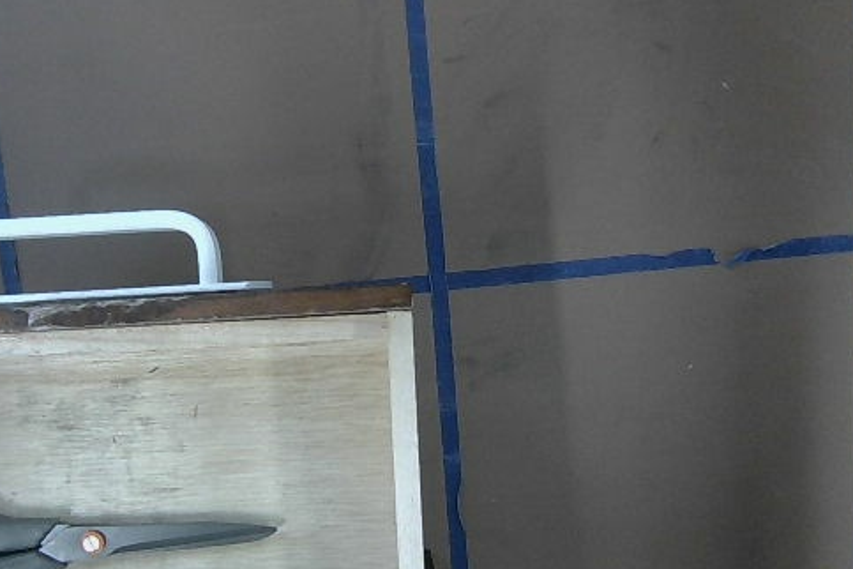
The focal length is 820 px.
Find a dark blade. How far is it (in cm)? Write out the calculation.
Position in the image: (69, 543)
Edges: (43, 544), (261, 538)
Apparent size = √((261 - 43)² + (544 - 538)²) = 218 px
Actual size ≈ 9.8 cm
Distance = focal length × actual size / apparent size = 820 × 9.8 / 218 = 36.9 cm
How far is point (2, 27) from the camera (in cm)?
45.2
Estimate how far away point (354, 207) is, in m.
0.46
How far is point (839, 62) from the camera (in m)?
0.44
